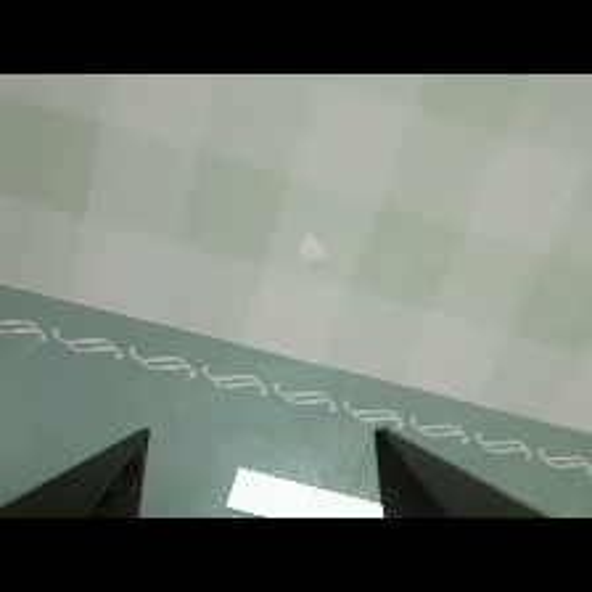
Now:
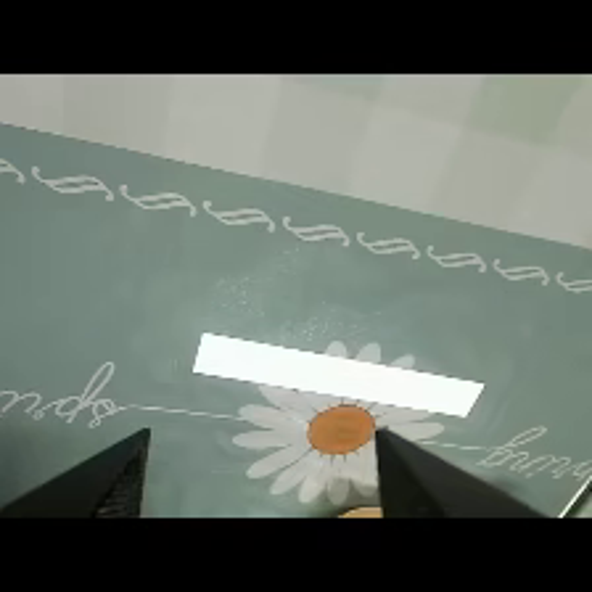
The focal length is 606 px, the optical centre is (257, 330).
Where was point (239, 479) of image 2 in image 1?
out of view
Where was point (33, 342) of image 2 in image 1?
hidden
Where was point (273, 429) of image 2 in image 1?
out of view
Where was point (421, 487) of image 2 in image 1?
on the gripper
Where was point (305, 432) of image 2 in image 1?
out of view
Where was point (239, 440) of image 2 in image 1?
out of view
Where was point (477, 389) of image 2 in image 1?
out of view
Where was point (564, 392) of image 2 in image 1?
out of view
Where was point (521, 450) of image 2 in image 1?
out of view
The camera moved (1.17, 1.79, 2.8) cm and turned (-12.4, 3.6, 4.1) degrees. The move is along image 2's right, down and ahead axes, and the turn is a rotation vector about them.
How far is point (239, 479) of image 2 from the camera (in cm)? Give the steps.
Match in image 1: out of view, so can't triangulate
Depth ≈ 36.1 cm
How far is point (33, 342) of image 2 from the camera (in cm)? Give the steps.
Match in image 1: hidden, so can't triangulate
Depth ≈ 29.2 cm
